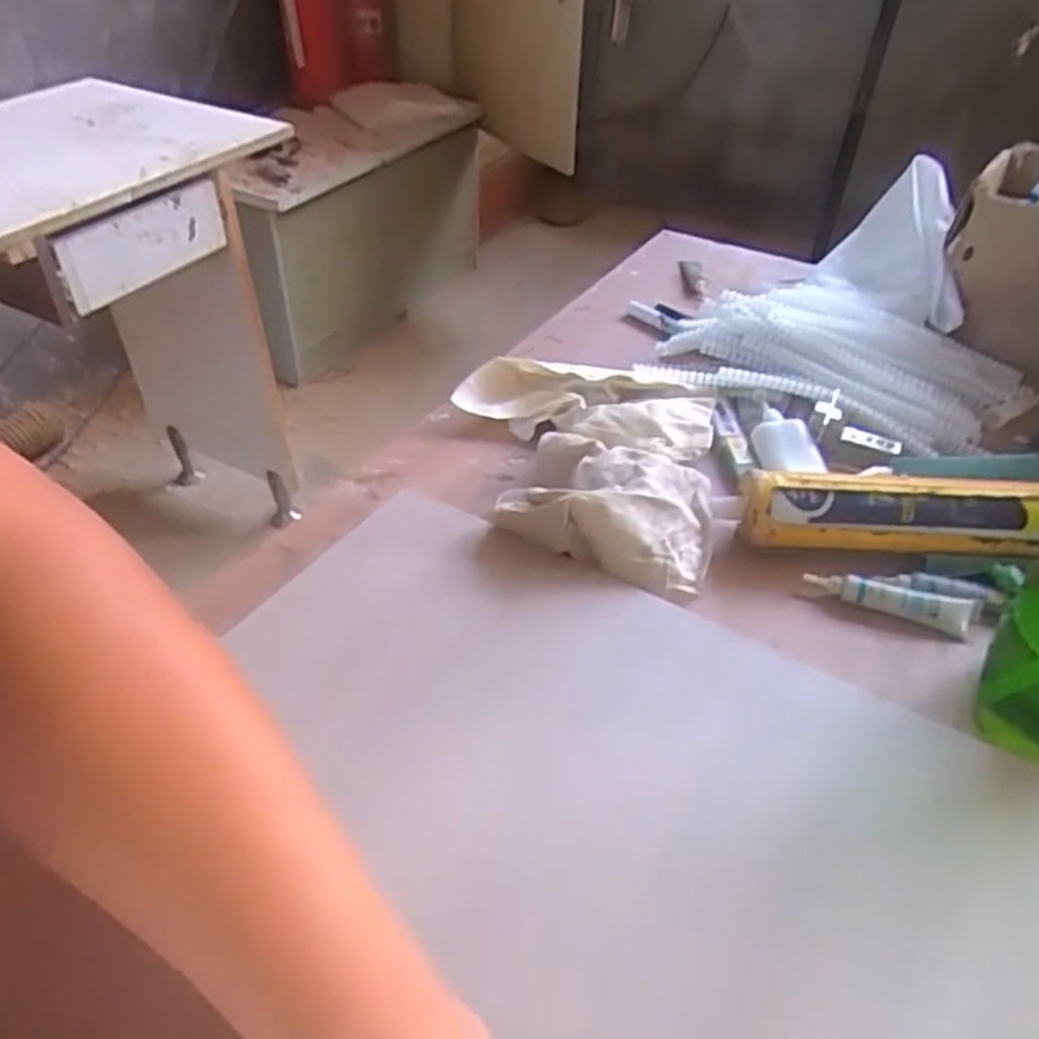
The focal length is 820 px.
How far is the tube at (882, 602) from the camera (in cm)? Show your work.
Endpoints: (803, 582), (975, 617)
Physical size ≈ 12.0 cm
Size in pixels = √((975 − 803)² + (617 − 582)²) = 176 px
Distance from the camera = focal length × physical size ÷ size in pixels = 820 × 12.0 ÷ 176 = 55.9 cm
